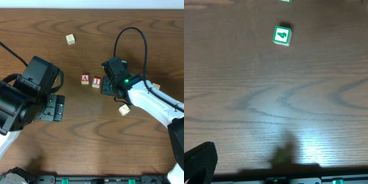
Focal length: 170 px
What distance is the green-marked cube at (282, 36) from the robot's fingertips? (Unit: metres) Digits only.
0.259
